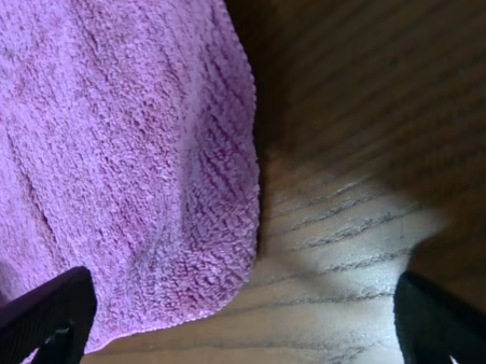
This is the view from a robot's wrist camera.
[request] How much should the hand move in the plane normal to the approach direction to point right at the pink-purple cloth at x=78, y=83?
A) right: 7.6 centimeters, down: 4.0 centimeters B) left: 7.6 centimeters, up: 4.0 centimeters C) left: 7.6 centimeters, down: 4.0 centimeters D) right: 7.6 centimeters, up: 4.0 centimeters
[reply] B
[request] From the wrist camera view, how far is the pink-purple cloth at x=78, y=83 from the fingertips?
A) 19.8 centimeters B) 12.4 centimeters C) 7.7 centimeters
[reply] B
